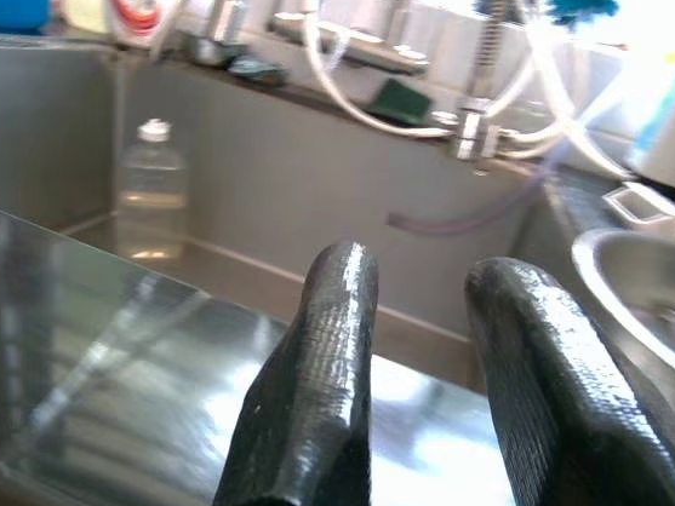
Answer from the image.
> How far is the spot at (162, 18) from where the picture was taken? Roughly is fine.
57 centimeters
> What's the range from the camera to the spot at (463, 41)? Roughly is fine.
53 centimeters
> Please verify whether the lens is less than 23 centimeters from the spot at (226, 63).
no
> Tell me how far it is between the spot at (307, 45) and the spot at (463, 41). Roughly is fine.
17 centimeters
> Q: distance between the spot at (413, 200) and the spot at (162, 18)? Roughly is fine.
36 centimeters
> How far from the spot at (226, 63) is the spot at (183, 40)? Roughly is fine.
6 centimeters
